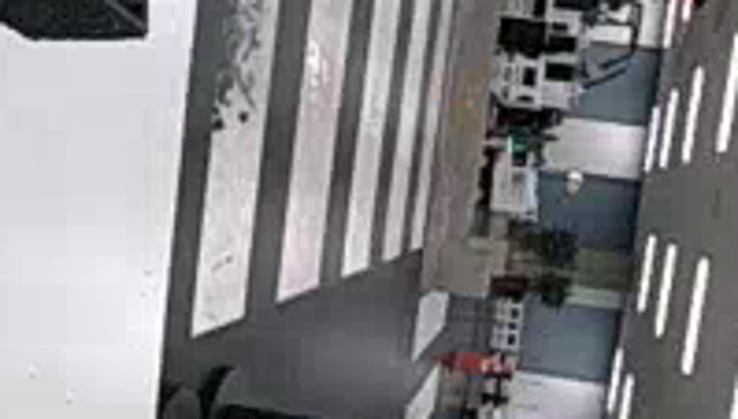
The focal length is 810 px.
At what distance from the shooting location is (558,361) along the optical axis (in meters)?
13.66

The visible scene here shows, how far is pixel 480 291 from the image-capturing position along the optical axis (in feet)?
21.68

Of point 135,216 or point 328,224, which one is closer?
point 135,216

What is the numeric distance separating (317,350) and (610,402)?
10.85 meters

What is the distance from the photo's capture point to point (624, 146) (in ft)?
43.92

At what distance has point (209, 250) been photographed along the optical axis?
2.50 metres

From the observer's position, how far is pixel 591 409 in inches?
530.83

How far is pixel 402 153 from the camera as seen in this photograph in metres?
5.17

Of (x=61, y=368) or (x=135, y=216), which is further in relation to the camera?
(x=135, y=216)

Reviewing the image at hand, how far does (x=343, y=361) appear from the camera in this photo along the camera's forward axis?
436.4 cm

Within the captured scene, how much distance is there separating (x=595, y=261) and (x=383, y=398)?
8699mm

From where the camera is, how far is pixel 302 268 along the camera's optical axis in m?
3.43

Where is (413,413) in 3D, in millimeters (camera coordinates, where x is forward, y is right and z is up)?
(7383, 423, -1897)

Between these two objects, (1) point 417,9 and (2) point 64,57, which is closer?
(2) point 64,57

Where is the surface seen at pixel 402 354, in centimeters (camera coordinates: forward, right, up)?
(625.2, 27.1, -113.4)

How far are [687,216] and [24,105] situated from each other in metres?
9.97

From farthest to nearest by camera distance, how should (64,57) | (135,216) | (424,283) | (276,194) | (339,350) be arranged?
1. (424,283)
2. (339,350)
3. (276,194)
4. (135,216)
5. (64,57)

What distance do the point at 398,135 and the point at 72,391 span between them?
457.1 centimetres

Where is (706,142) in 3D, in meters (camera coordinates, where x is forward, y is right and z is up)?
(8.905, 3.857, 0.764)

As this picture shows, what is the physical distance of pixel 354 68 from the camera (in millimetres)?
3800

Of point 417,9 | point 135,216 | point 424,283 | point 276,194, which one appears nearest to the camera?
point 135,216

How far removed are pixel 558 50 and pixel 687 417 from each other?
4.47 metres

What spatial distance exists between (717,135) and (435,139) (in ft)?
12.50
